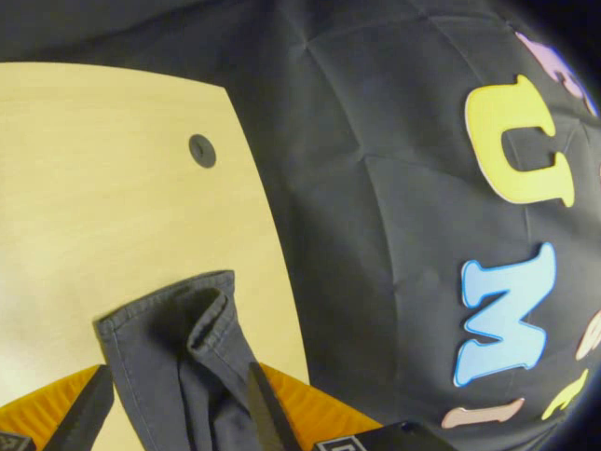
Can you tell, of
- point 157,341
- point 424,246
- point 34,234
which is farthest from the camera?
point 424,246

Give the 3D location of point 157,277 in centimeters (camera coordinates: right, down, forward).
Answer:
(-16.8, 7.0, 31.8)

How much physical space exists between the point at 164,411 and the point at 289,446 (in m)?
0.308

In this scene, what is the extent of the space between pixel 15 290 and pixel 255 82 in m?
0.817

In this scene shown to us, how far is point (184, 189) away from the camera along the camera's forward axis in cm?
40.0

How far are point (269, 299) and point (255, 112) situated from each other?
1.868 ft

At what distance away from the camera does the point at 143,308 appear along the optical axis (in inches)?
10.98

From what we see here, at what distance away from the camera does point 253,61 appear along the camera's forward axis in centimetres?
75.6

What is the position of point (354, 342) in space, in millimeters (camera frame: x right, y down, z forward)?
(179, 362, 792)

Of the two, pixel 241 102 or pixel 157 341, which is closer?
pixel 157 341

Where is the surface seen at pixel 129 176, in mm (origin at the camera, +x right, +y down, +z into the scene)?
(-202, -73, 315)

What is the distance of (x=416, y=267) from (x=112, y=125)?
0.744 meters

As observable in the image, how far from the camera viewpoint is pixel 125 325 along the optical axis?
0.252 m

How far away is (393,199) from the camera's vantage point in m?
0.739

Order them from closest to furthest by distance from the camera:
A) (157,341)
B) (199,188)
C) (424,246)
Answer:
(157,341) < (199,188) < (424,246)

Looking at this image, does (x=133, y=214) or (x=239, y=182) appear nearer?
(x=133, y=214)

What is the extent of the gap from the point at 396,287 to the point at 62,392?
2.536 ft

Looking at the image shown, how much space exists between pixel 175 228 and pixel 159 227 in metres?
0.028

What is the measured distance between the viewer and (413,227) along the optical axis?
73.5 cm

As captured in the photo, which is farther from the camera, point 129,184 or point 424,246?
point 424,246

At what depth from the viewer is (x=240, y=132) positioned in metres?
0.609

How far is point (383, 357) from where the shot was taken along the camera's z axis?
30.66 inches

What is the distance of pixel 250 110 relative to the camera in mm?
782
